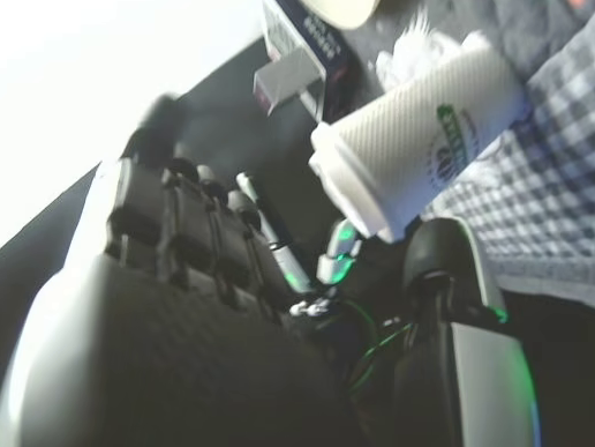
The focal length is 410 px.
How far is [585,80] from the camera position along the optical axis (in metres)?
0.157

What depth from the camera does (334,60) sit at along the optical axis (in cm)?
37.2

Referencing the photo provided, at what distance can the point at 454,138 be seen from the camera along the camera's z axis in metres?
0.184

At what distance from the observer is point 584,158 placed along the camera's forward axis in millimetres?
180

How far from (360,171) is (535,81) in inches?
3.80

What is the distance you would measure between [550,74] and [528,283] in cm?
22.0

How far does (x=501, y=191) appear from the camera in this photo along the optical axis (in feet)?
0.870

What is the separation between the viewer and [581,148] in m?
0.177

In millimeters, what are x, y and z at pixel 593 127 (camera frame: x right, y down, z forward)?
(127, -42, 165)

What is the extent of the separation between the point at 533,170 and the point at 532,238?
75 millimetres

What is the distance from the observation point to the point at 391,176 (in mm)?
172

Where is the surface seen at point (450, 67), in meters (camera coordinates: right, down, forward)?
(0.073, -0.075, 0.192)

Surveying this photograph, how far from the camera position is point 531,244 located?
27.9 centimetres

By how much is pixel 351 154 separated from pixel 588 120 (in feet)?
0.341

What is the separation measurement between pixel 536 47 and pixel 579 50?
21 mm

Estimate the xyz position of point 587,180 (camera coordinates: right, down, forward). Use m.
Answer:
(0.142, -0.021, 0.187)

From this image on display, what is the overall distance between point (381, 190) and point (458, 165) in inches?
1.97

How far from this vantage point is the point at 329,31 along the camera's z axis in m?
0.367
